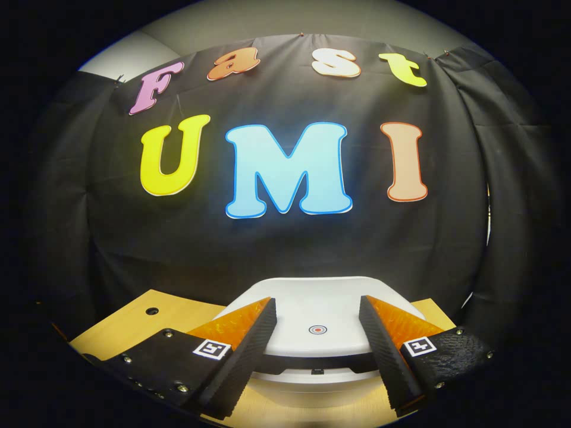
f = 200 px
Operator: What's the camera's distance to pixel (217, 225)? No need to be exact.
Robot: Roughly 55 cm.
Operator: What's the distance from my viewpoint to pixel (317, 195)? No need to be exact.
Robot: 52 cm, roughly.
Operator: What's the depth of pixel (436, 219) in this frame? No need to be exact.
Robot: Its depth is about 50 cm.
